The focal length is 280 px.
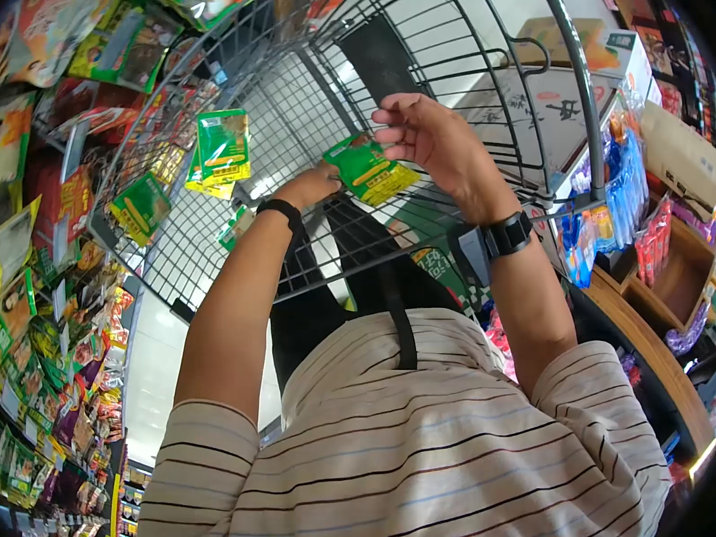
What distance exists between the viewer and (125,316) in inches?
39.42

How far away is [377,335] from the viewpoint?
0.35 m

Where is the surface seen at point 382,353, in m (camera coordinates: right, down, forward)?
(0.031, 0.103, 0.324)

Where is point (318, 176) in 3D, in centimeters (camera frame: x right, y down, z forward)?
(-6.6, -15.8, 45.1)

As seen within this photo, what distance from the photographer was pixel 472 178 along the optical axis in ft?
0.82

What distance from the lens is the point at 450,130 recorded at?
0.787ft

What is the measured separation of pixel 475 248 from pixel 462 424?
0.552 ft

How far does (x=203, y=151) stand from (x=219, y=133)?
0.182 ft

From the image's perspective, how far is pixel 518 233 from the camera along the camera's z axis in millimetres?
248

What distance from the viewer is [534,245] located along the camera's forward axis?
0.835 ft

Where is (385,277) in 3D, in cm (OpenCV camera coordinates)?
(4.4, 1.4, 44.3)

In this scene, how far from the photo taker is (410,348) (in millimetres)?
325

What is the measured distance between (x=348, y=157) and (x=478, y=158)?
0.45 meters

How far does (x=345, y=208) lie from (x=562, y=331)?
1.639ft

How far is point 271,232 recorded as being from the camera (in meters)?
0.33

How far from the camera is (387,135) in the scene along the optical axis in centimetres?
27.5

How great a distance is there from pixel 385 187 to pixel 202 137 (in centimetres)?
43.5
